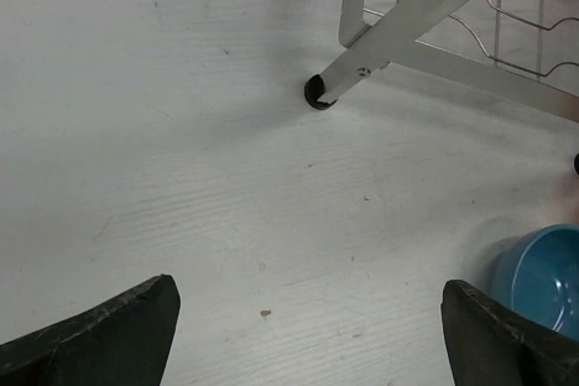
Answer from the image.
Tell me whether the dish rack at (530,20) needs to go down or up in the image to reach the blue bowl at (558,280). Down.
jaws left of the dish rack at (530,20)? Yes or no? Yes.
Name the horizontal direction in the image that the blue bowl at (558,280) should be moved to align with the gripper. Left.
